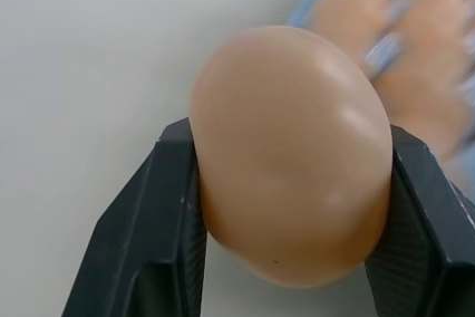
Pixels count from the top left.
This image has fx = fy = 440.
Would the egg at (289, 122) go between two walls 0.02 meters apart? no
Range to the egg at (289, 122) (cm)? 7.1
